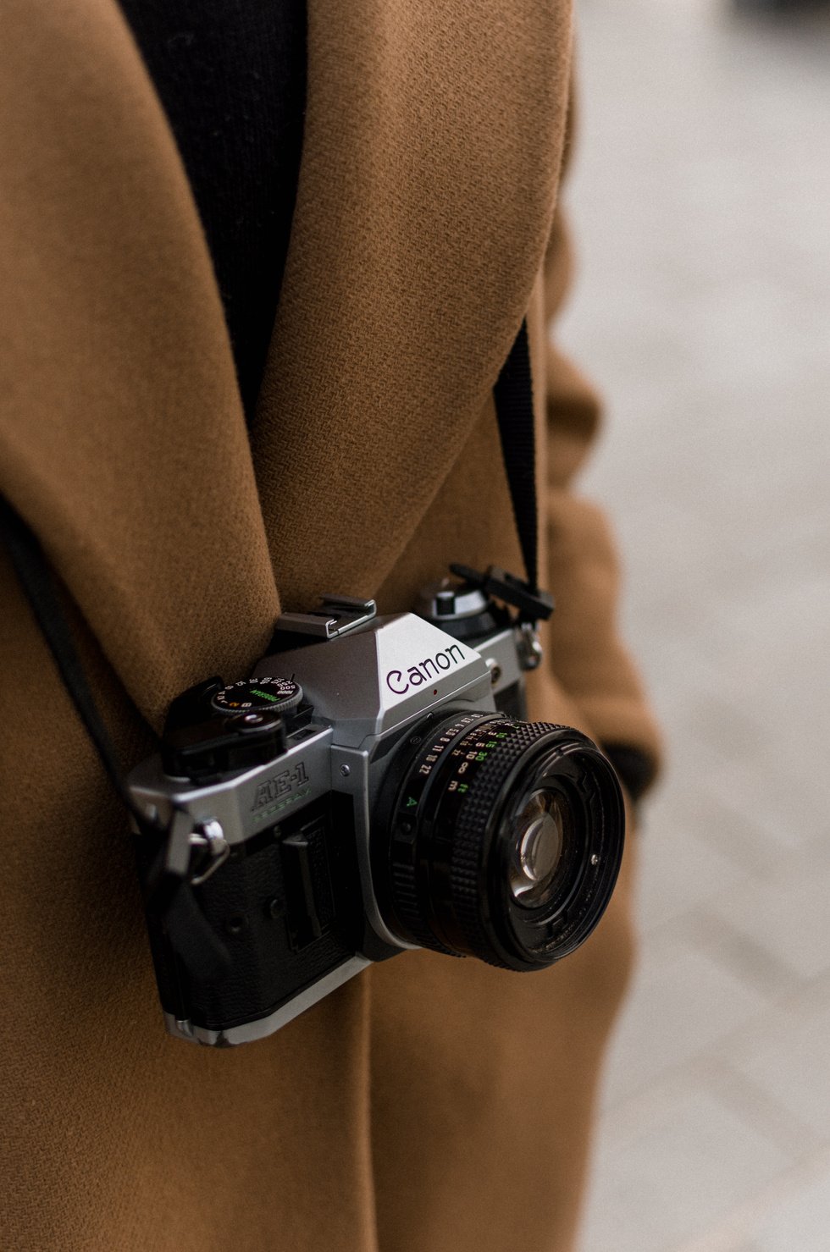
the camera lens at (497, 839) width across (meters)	0.06
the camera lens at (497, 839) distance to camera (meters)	0.53
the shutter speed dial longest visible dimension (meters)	0.02
